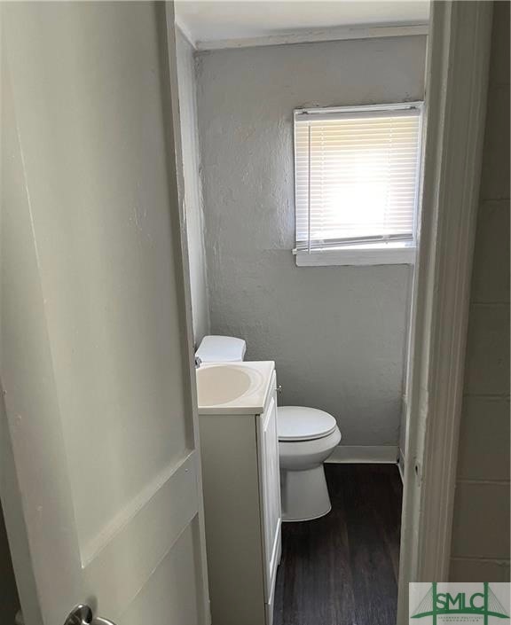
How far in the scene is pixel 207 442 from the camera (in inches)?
63.9

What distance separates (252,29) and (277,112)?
379 millimetres

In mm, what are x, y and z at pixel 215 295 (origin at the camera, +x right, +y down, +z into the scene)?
(-225, -94, 2730)

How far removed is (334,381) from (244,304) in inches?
26.6

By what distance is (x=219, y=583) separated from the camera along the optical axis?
174cm

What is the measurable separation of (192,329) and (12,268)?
1.81 feet

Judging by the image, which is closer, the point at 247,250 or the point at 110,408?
the point at 110,408

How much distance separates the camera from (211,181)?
2.57 m

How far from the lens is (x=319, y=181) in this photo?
8.32 ft

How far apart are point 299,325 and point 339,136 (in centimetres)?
101

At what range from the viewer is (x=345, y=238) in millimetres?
2605

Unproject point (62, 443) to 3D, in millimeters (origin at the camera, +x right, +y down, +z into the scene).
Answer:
(-259, 177, 660)

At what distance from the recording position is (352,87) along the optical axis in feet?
7.93

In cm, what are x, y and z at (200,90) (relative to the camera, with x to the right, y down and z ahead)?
(-27, -111, 246)

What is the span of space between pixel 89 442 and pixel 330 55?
7.46 feet

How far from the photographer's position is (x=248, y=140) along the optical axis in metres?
2.50

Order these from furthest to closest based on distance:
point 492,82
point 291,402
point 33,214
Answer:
point 291,402
point 492,82
point 33,214

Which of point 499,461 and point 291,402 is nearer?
point 499,461

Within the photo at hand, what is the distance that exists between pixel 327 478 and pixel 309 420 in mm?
571

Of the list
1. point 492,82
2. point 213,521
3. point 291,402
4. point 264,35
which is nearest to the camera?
point 492,82

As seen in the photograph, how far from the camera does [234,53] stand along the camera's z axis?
7.93 feet

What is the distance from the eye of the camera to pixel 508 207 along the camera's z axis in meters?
0.82

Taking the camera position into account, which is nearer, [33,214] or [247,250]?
[33,214]
